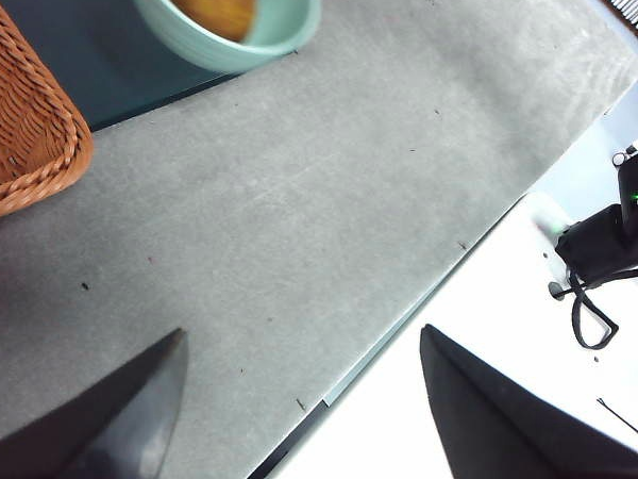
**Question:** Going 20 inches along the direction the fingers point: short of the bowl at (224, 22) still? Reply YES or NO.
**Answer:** NO

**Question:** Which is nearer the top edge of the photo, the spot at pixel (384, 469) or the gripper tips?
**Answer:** The gripper tips are closer to the top edge than the spot at pixel (384, 469).

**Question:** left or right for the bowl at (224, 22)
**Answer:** I'd say left.

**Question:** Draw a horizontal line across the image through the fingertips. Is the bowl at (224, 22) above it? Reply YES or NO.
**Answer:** YES.

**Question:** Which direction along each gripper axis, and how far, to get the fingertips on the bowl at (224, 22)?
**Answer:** It's 2.6 inches left, 3.4 inches up and 12.8 inches forward.

